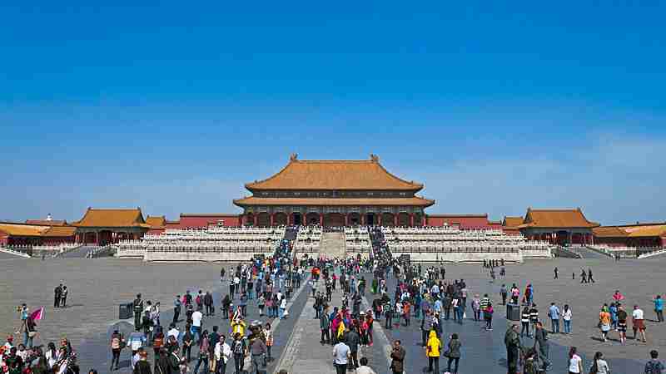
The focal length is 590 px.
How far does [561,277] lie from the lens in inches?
1582

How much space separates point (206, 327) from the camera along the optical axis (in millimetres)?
20516

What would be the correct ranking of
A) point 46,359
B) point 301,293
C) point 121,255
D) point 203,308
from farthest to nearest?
point 121,255
point 301,293
point 203,308
point 46,359

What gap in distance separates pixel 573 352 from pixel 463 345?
5088mm

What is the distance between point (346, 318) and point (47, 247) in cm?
6366

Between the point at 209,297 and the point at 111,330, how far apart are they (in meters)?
4.27

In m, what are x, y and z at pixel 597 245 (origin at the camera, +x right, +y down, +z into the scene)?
(33.83, 7.51, 75.81)

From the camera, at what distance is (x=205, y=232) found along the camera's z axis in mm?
66562

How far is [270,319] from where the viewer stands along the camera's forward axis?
22.7 metres

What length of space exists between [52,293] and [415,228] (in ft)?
148

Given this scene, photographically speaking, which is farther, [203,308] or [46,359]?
[203,308]

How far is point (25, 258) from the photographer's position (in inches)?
2522

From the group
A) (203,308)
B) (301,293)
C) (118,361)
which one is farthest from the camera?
(301,293)

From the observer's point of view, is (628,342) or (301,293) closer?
(628,342)

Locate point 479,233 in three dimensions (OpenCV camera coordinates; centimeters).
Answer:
(1660, 525, 6731)

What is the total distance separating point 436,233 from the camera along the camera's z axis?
217 feet

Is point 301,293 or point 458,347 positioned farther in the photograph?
point 301,293

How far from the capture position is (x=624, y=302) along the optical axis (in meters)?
26.9

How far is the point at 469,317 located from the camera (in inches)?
946

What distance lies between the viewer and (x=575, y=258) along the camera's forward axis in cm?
6119

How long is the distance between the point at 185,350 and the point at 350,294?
13792mm

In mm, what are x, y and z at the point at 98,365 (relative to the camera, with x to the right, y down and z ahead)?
(-5999, 4571, 15164)

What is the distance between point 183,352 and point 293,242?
42.4 m
